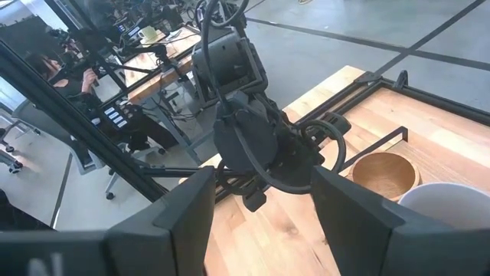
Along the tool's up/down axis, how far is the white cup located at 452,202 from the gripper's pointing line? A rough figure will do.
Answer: down 5 in
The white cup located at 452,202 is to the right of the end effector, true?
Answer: yes
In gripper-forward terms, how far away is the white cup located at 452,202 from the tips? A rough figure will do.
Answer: 6 in
